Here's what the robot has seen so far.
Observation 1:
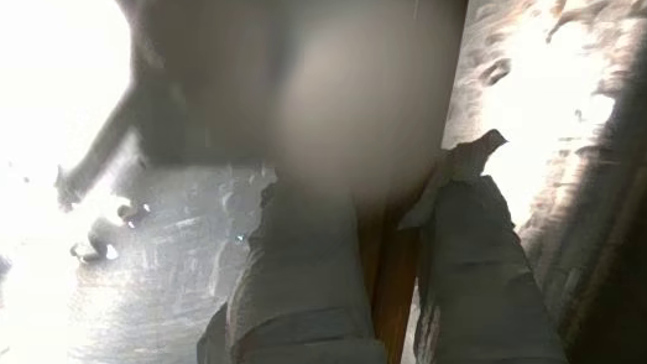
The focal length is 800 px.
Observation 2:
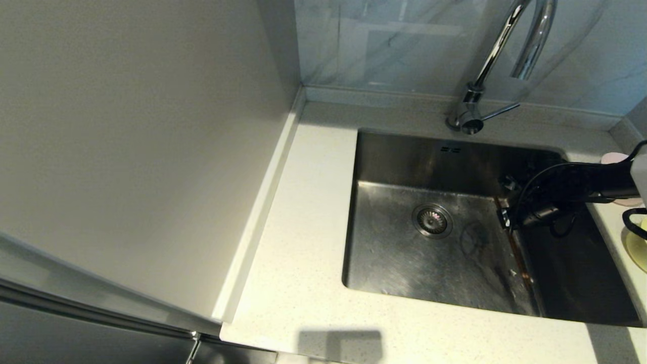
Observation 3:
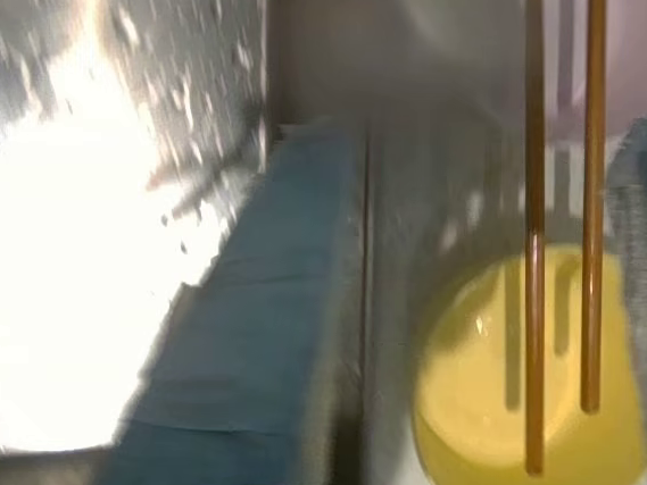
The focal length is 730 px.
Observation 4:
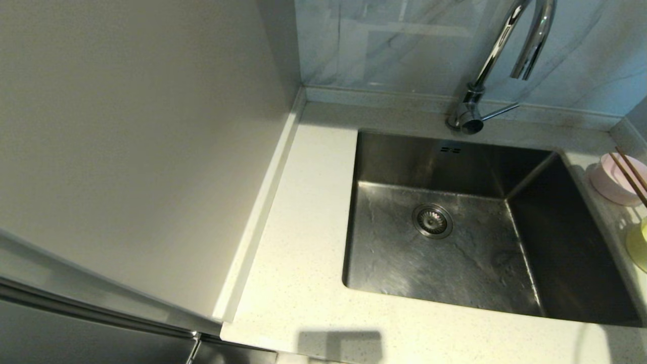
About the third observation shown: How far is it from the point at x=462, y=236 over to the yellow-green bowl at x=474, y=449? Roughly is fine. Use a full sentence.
As the crow flies, the point at x=462, y=236 to the yellow-green bowl at x=474, y=449 is 94 millimeters.

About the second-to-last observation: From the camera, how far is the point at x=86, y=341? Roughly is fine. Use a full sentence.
The distance between the lens and the point at x=86, y=341 is 506 millimeters.

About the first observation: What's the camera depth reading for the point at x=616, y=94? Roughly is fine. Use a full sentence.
The camera is separated from the point at x=616, y=94 by 185 millimeters.

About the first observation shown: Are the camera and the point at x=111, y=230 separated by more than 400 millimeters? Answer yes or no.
No.

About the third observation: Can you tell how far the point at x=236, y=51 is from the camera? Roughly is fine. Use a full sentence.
From where the picture was taken, the point at x=236, y=51 is about 498 millimeters away.

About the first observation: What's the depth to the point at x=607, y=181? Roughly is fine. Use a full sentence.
The estimated depth of the point at x=607, y=181 from the camera is 190 millimeters.

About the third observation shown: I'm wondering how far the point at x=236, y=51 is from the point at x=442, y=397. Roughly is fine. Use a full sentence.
The vector from the point at x=442, y=397 to the point at x=236, y=51 has a length of 286 millimeters.

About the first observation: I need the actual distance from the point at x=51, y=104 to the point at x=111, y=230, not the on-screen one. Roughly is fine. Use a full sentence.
In the real scene, the point at x=51, y=104 and the point at x=111, y=230 are separated by 33 millimeters, point to point.

